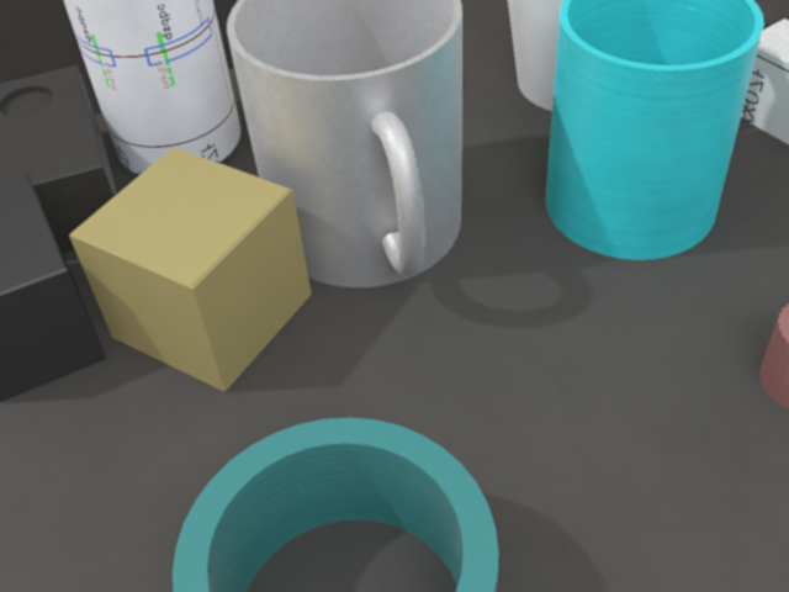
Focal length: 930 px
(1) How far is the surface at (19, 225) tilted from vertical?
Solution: 90°
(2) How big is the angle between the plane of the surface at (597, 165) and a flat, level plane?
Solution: 90°
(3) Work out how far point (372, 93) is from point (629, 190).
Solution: 0.121 m
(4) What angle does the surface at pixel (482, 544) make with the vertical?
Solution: 90°
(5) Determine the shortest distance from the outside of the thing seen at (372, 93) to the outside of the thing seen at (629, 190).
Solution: 0.040 m
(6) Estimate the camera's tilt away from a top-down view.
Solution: 44°
